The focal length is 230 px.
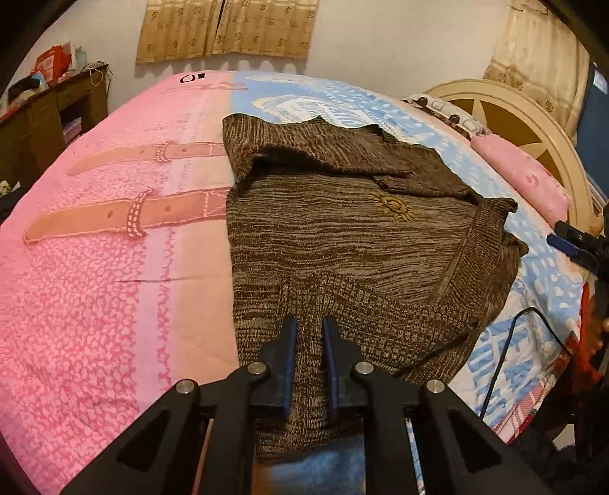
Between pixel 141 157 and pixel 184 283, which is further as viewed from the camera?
pixel 141 157

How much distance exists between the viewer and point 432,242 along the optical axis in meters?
0.203

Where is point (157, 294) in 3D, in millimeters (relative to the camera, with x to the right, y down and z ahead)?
(-88, 19, 117)

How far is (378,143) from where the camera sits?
333 mm

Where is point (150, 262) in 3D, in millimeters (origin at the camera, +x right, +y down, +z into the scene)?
(-102, 0, 128)

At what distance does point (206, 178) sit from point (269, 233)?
97mm

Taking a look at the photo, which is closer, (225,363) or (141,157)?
(225,363)

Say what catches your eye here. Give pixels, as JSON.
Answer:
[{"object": "bed", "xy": [95, 289]}, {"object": "black cable", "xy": [502, 358]}]

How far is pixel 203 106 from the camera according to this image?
341 millimetres

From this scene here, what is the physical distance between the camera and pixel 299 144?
0.267 metres

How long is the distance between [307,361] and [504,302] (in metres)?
0.221

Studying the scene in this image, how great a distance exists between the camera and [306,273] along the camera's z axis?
0.485 feet

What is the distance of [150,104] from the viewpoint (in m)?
0.341

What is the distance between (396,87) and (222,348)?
2613 millimetres

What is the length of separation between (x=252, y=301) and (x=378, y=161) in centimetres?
25.1

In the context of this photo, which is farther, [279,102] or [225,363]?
[279,102]

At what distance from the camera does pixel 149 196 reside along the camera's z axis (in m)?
0.163

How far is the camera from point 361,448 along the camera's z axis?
0.303 feet
